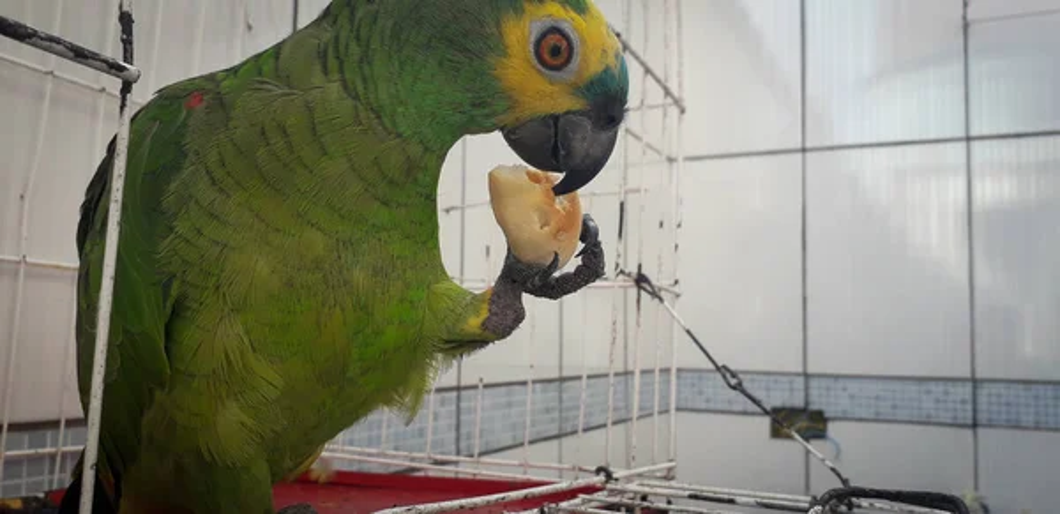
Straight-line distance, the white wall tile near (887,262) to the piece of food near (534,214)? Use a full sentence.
The segment joining the white wall tile near (887,262) and the piece of food near (534,214) has a length of 76.0 cm.
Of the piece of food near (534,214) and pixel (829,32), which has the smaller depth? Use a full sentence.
Between pixel (829,32) and the piece of food near (534,214), the nearer to the camera turns out to be the piece of food near (534,214).
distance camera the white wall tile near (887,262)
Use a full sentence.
The camera depth at the white wall tile near (887,262) is 107.7 cm.
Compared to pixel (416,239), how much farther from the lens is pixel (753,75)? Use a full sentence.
In this image, pixel (753,75) is behind pixel (416,239) by roughly 73.7 cm.
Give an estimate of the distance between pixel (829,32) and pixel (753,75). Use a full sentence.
The direct distance between pixel (829,32) and pixel (753,75) works out to 9.1 cm.
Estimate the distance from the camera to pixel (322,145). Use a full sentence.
From where the picture was taken, pixel (322,145) is about 38.8 cm away.
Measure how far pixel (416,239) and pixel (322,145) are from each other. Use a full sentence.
A string stretched from pixel (416,239) to pixel (322,145) would measure 5.4 cm.
